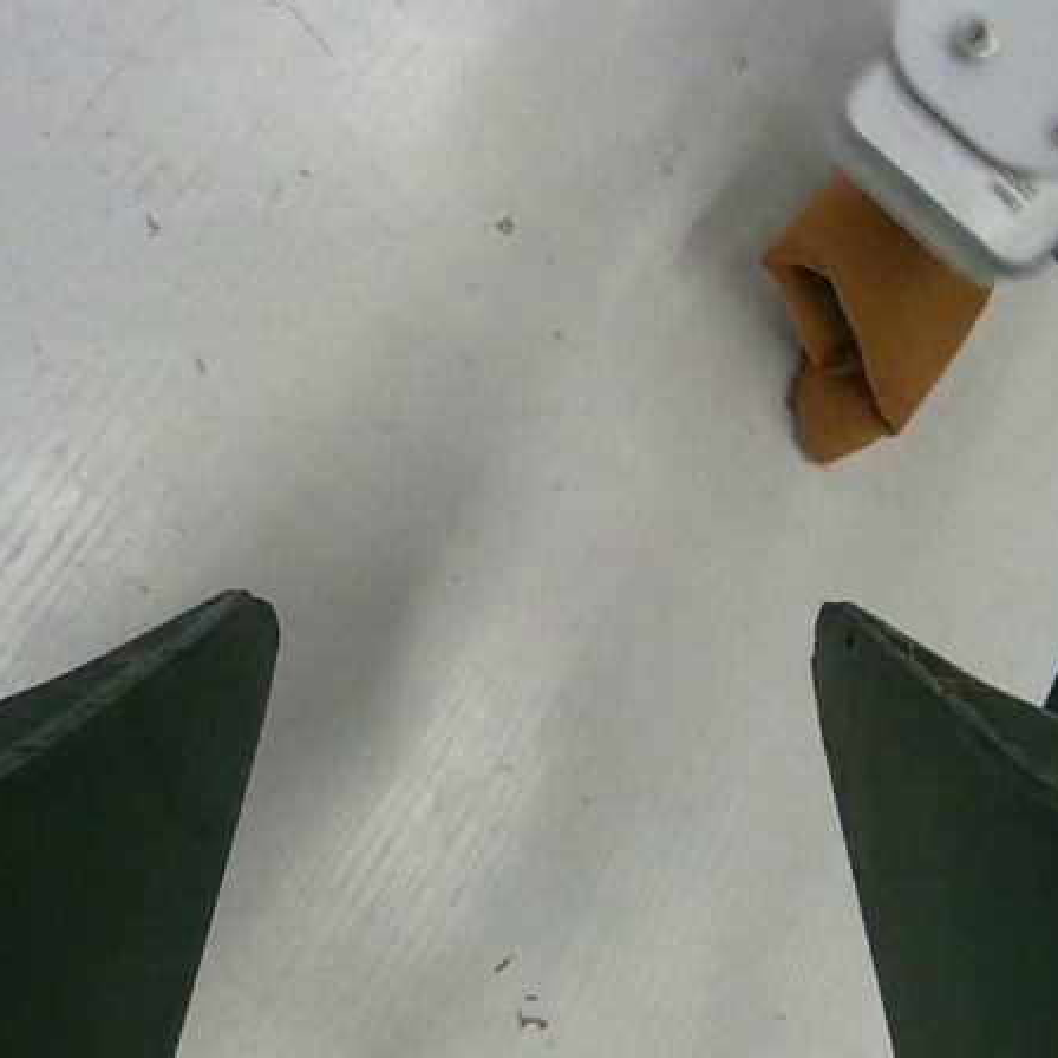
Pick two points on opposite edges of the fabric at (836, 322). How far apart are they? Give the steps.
Actual size ~ 5.3 cm
Opposite edges: (765, 267), (925, 393)
Size in the image = sqrt((925 - 765)**2 + (393 - 267)**2) = 204 px
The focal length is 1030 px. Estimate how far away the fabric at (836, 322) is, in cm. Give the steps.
Depth = focal length * actual size / size in the image = 1030 * 5.3 / 204 = 26.8 cm
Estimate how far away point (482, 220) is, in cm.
26.6
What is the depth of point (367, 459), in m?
0.249
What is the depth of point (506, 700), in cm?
25.7
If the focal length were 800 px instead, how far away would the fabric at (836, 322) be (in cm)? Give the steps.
Depth = focal length * actual size / size in the image = 800 * 5.3 / 204 = 20.8 cm
